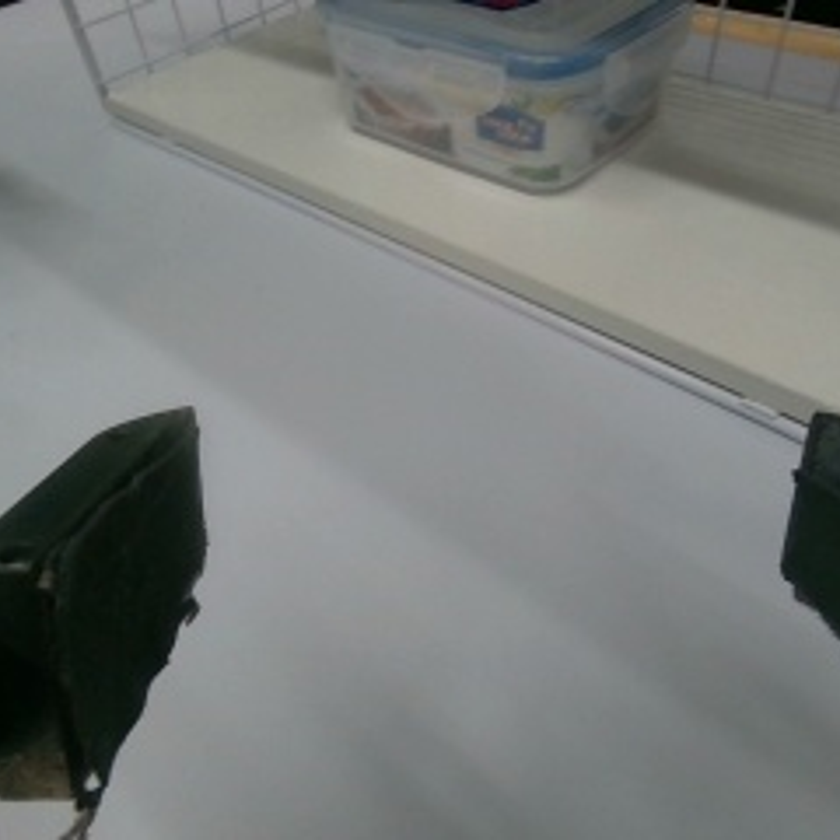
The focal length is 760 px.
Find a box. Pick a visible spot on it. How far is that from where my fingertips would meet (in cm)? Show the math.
Where the fingertips would meet: pixel (478, 463), depth ≈ 11.2 cm
Box: pixel (509, 85), depth ≈ 24.2 cm
Forward = object depth - fingertip depth = 24.2 - 11.2 = 13.0 cm
Right of the fingertips ≈ 2.0 cm
Down from the fingertips ≈ -11.3 cm
Total distance = √(forward² + right² + down²) = √(13.0² + 2.0² + (-11.3)²) = 17.3 cm
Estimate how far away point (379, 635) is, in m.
0.17
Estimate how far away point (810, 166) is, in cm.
27.3
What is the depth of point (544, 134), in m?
0.25
